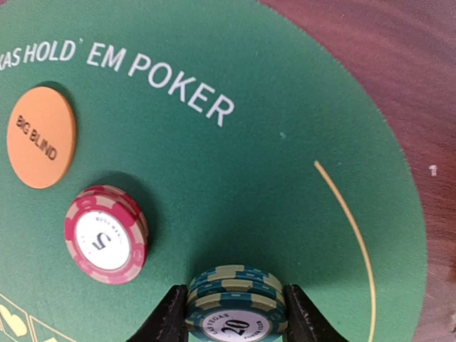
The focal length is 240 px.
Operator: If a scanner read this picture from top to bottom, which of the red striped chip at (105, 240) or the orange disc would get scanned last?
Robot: The red striped chip.
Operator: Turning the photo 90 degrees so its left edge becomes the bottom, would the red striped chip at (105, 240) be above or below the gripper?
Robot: Below.
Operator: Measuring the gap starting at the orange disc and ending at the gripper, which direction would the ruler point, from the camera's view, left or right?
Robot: Right.
